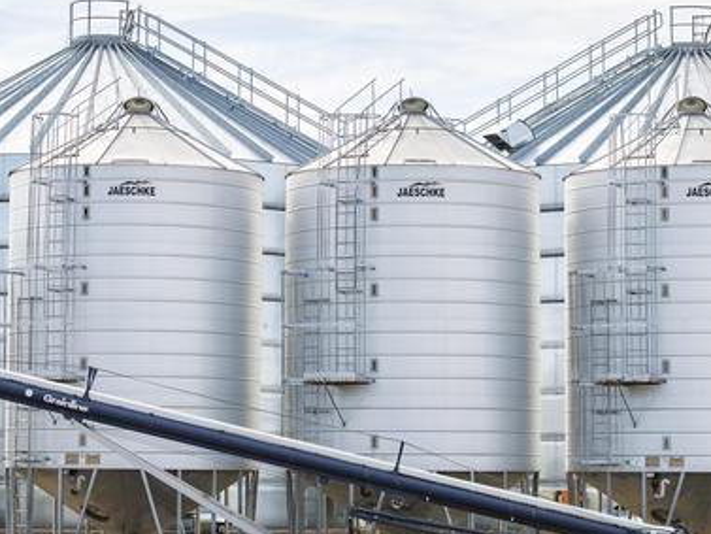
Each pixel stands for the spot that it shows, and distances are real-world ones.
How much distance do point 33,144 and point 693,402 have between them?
549 inches

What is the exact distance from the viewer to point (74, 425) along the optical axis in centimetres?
4241

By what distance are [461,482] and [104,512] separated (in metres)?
8.05

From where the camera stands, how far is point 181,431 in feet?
126

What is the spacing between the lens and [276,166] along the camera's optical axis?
180 ft

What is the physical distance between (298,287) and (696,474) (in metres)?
8.39

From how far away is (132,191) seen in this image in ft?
141

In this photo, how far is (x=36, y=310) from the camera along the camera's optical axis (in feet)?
142

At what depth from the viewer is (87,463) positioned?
4225cm

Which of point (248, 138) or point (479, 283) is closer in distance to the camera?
point (479, 283)

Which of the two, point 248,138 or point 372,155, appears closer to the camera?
point 372,155

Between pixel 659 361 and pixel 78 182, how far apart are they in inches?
461

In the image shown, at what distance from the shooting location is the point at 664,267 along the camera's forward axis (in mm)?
43302

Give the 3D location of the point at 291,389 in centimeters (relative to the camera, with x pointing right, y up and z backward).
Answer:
(-124, -236, -4321)

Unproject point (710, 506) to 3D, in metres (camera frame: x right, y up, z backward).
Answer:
(6.83, -4.61, -43.62)

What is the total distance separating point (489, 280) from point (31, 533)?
10.0 metres

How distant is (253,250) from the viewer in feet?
147

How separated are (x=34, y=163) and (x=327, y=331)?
22.4 feet

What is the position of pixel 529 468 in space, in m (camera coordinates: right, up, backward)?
(3.33, -3.87, -43.26)

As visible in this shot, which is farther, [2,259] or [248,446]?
[2,259]

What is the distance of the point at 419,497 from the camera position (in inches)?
1527
